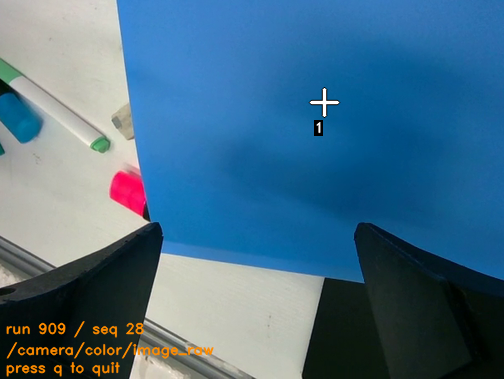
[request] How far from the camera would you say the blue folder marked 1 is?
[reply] approximately 16.7cm
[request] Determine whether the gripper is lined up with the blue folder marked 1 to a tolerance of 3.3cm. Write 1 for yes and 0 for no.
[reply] 0
